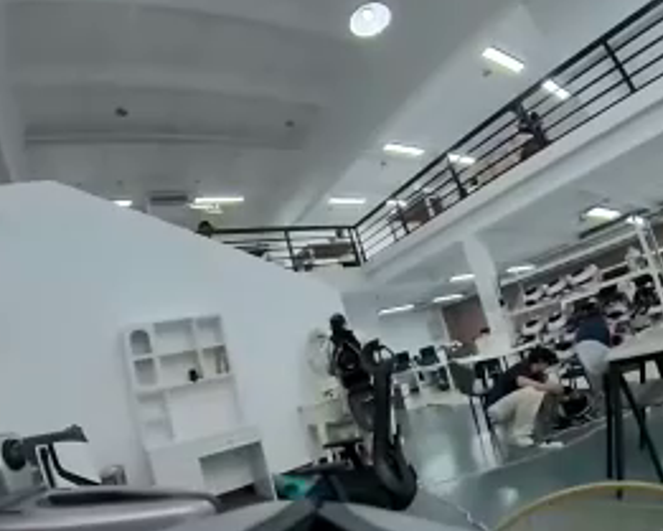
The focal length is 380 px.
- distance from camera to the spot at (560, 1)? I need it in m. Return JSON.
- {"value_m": 3.8}
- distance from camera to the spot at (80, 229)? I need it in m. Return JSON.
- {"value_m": 3.1}
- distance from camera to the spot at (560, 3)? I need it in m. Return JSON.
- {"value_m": 3.8}
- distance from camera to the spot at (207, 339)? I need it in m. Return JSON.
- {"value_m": 3.4}
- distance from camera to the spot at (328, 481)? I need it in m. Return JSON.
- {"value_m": 1.5}
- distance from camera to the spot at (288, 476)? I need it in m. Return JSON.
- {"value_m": 3.1}
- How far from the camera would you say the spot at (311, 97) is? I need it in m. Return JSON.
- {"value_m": 6.1}
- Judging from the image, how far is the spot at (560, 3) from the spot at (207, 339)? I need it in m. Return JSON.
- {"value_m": 5.5}
